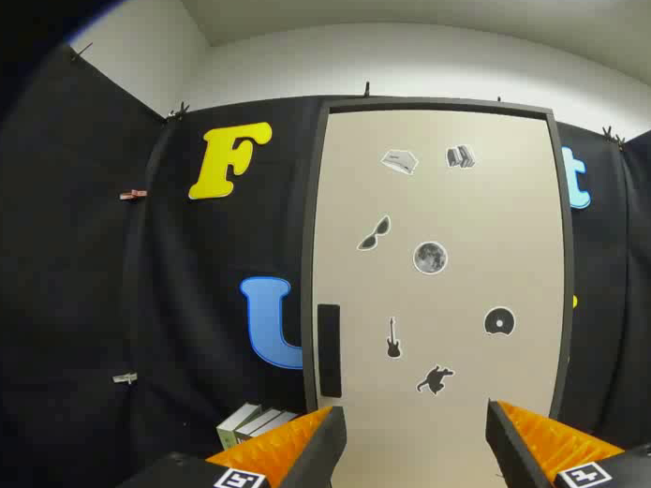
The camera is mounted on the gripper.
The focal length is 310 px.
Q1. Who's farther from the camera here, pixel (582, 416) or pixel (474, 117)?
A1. Pixel (582, 416)

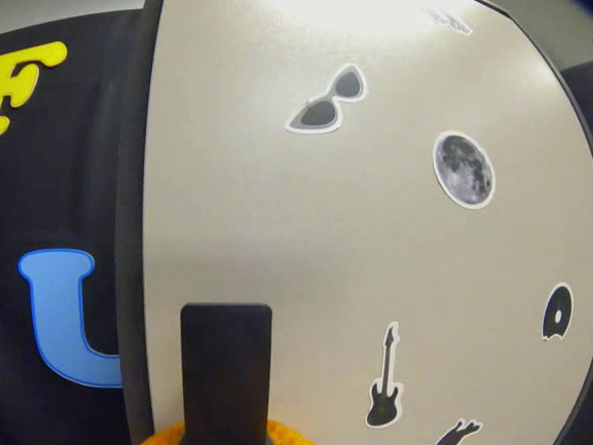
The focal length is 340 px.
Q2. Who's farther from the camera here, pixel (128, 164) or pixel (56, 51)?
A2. Pixel (56, 51)

